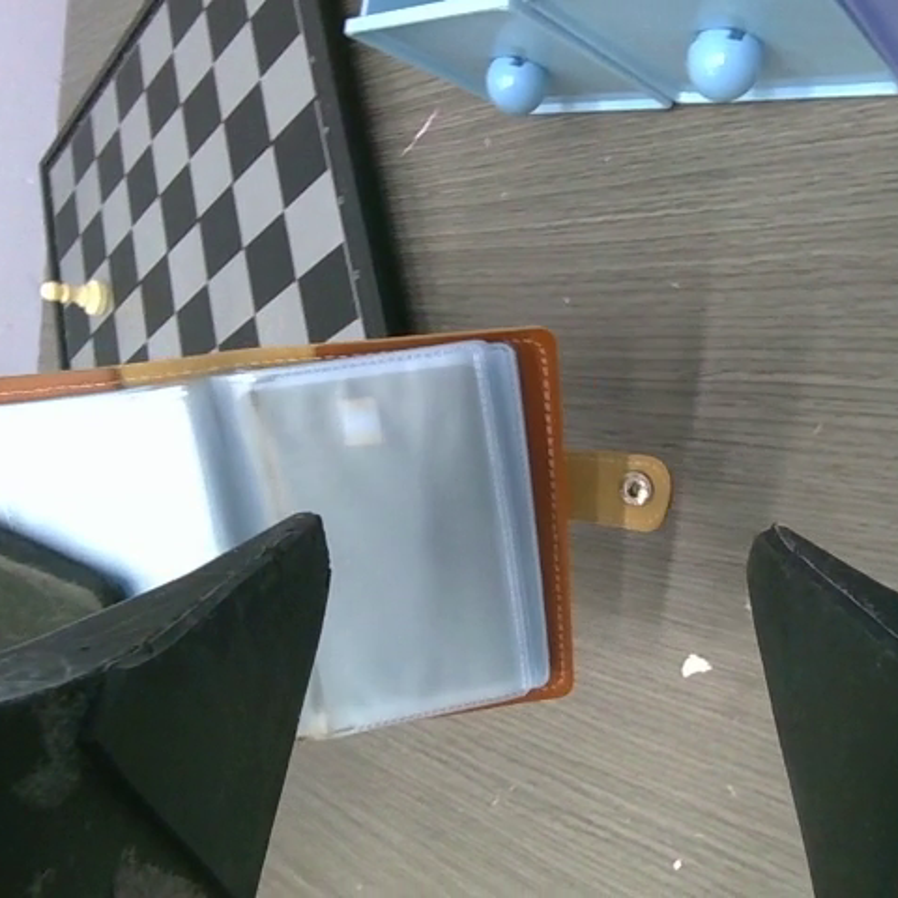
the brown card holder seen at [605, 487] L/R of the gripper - right
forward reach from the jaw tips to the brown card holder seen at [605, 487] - 0.042 metres
